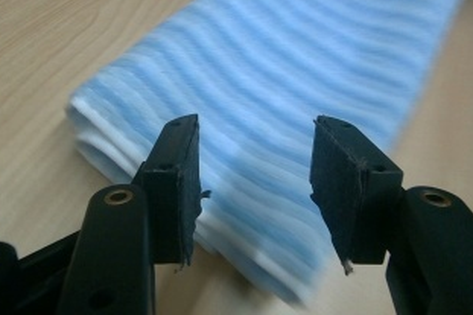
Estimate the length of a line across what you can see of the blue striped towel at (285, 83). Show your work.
Real size ≈ 14.5 cm
Endpoints: (168, 20), (393, 141)
Size in pixels = √((393 − 168)² + (141 − 20)²) = 255 px
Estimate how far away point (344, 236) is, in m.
0.082
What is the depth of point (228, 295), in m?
0.140
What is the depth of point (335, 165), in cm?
8.8
